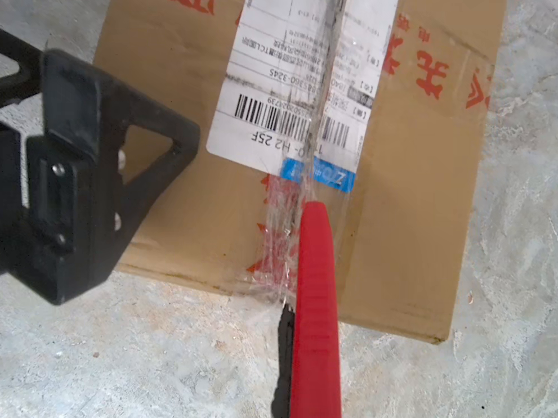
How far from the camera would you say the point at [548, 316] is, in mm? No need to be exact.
368 millimeters

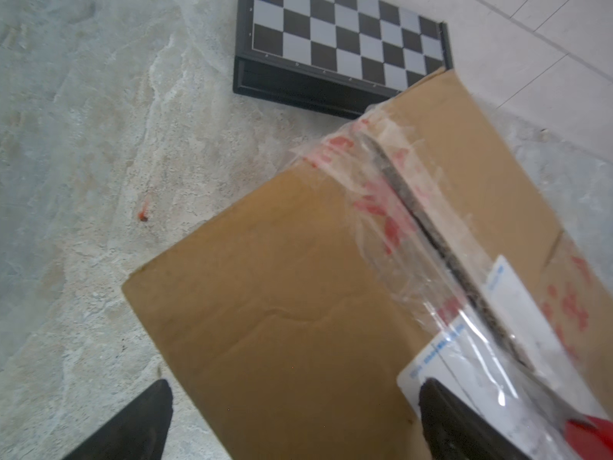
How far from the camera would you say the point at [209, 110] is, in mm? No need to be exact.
246 millimeters

